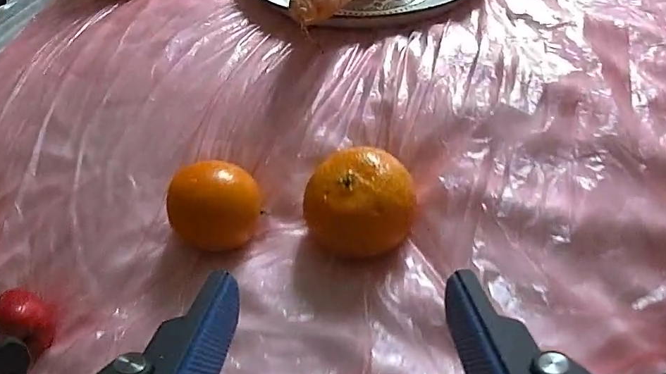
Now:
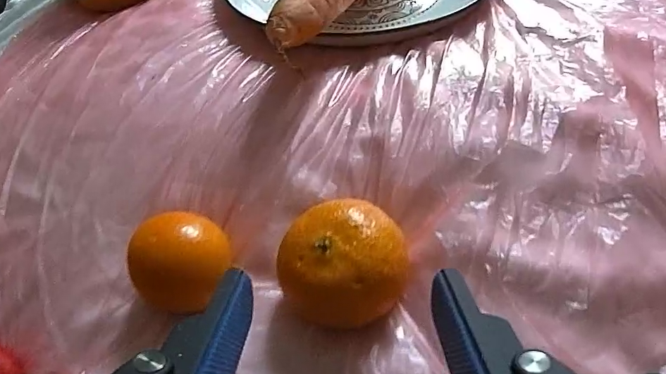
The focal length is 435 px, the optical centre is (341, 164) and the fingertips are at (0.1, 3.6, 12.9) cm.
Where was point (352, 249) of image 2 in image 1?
[371, 184]
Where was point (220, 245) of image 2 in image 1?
[252, 188]
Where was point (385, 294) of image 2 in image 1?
[397, 226]
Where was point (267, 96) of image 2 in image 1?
[287, 68]
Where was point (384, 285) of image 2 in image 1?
[398, 215]
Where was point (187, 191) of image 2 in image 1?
[217, 147]
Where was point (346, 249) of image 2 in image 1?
[366, 183]
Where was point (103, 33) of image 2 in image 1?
[126, 13]
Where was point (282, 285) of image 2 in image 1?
[308, 220]
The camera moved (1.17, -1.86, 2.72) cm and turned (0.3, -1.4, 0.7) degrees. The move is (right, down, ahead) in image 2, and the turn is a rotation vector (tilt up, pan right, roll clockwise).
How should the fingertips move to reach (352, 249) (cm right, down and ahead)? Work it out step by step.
Same point in image 1: (371, 184)
Lens distortion: small
Without the rotation = (371, 184) rotated by (-0.3, 1.4, -0.7) degrees = (382, 186)
Parallax in y = 186 − 249 = -63 px
Pixels from centre = 186 − 164 = 22 px
Depth = (focal length × move down − pixels from centre × move ahead) / parallax = (435 × (-1.86) − 22 × 2.72) / (-63) = (-809.1 − 59.84) / (-63) = -868.94 / (-63) = 13.8 cm
Right of the camera = (x − centre x) × depth / focal length = (352 − 341) × 13.8 / 435 = 0.3 cm
Down from the camera = (y − centre y) × depth / focal length = (249 − 164) × 13.8 / 435 = 2.7 cm
From the fingertips = (right, down, depth) − fingertips = (0.3, 2.7, 13.8) − (0.1, 3.6, 12.9) = (0.2, -0.9, 0.9) cm
Between the fingers? maybe
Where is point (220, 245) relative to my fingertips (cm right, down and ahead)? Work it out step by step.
Same point in image 1: (252, 188)
Lens distortion: small
Without the rotation = (252, 188) rotated by (-0.3, 1.4, -0.7) degrees = (263, 191)
Parallax in y = 191 − 245 = -54 px
Pixels from centre = 191 − 164 = 27 px
Depth = (focal length × move down − pixels from centre × move ahead) / parallax = (435 × (-1.86) − 27 × 2.72) / (-54) = (-809.1 − 73.44) / (-54) = -882.54 / (-54) = 16.3 cm
Right of the camera ≈ -4.7 cm
Down from the camera ≈ 3.1 cm
From the fingertips = (right, down, depth) − fingertips = (-4.7, 3.1, 16.3) − (0.1, 3.6, 12.9) = (-4.8, -0.5, 3.4) cm
Between the fingers? no
